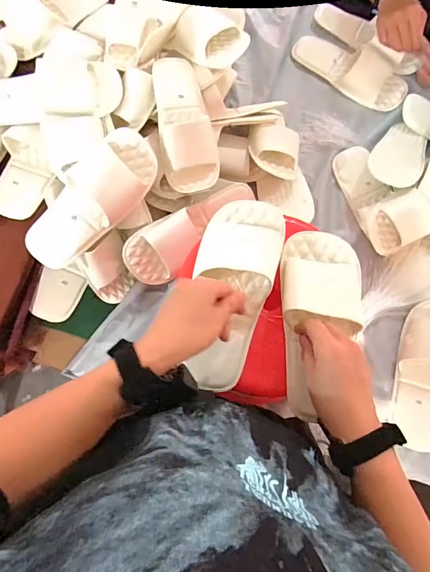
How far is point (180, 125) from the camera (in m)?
0.646
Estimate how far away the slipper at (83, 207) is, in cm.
62.8
